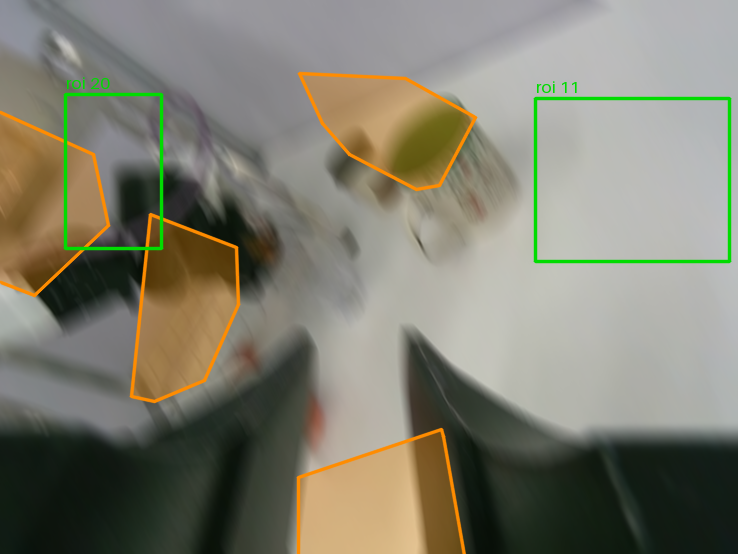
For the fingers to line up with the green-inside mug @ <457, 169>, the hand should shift 9.1 centimeters right.
